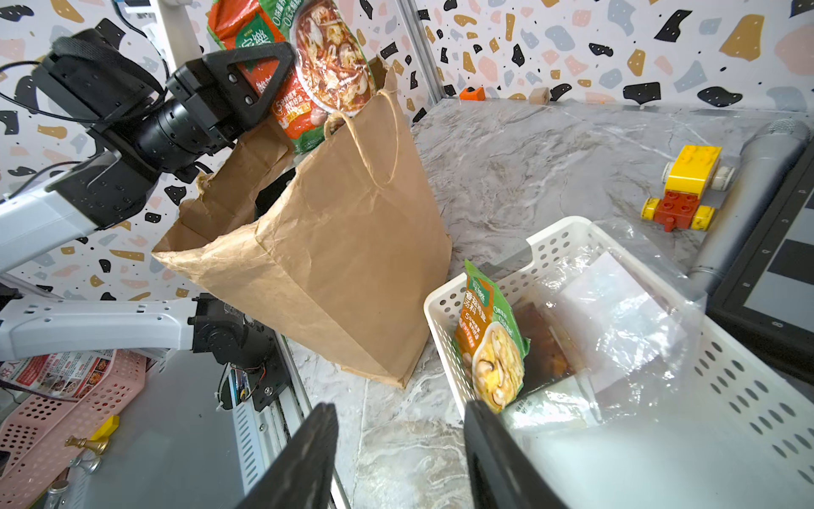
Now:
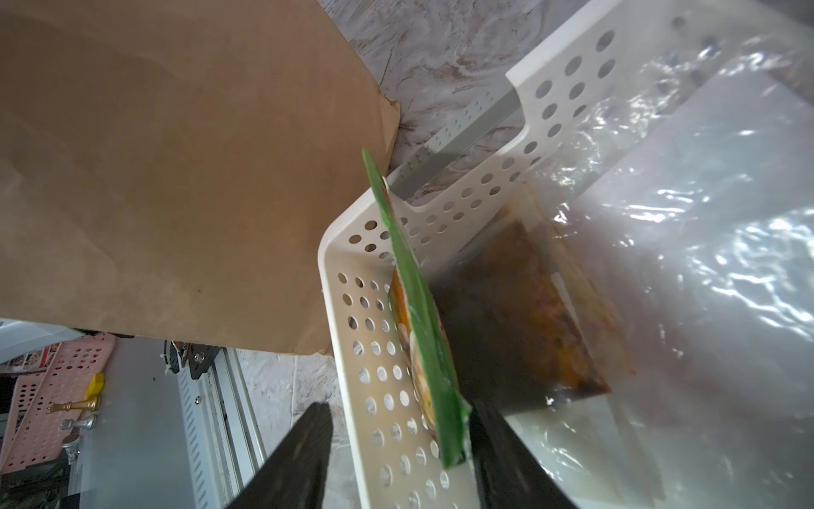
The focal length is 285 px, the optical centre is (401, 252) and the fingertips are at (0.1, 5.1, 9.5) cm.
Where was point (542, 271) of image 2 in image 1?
[544, 324]
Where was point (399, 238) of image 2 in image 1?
[494, 294]
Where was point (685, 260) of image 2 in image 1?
[598, 318]
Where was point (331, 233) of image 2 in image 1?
[434, 296]
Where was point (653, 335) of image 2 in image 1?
[591, 350]
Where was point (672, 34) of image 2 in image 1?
[588, 238]
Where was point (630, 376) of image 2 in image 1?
[584, 368]
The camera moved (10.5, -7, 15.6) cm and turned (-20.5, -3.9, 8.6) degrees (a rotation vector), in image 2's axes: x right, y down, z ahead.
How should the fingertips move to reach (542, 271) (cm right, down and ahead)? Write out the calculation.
In image 1: (544, 324)
Lens distortion: small, but non-square pixels can throw off triangulation
Depth by eye ≈ 13.9 cm
Right of the camera = (x - centre x) × depth / focal length = (542 - 401) × 13.9 / 285 = 6.9 cm
Down from the camera = (y - centre y) × depth / focal length = (271 - 252) × 13.9 / 285 = 0.9 cm
Offset = (right, down, depth) - fingertips = (6.9, 0.9, 13.9) - (0.1, 5.1, 9.5) = (6.8, -4.2, 4.4) cm
Between the fingers? no
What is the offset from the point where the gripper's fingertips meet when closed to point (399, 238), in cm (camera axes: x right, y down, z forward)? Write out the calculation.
In image 1: (494, 294)
Lens distortion: small
Without the rotation = (494, 294) rotated by (20.5, 3.9, -8.6) degrees = (516, 174)
Shift in x = 516 - 399 = 117 px
Pixels from centre = 516 - 401 = 115 px
Depth = (focal length × move right - pixels from centre × move ahead) / shift = (285 × 10.5 - 115 × 15.6) / 117 = (2992.5 - 1794) / 117 = 1198.5 / 117 = 10.2 cm
Right of the camera = (x - centre x) × depth / focal length = (399 - 401) × 10.2 / 285 = -0.1 cm
Down from the camera = (y - centre y) × depth / focal length = (238 - 252) × 10.2 / 285 = -0.5 cm
Offset = (right, down, depth) - fingertips = (-0.1, -0.5, 10.2) - (0.1, 5.1, 9.5) = (-0.2, -5.6, 0.7) cm
Between the fingers? no
